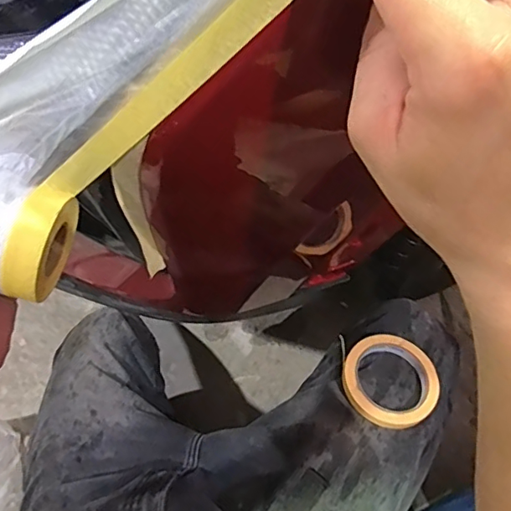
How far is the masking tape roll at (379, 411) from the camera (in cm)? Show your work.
Endpoints: (341, 381), (440, 381)
Physical size ≈ 11.0 cm
Size in pixels = 440 − 341 = 99 px
Focal length ≈ 520 px
Distance from the camera = focal length × physical size / size in pixels = 520 × 11.0 / 99 = 57.8 cm
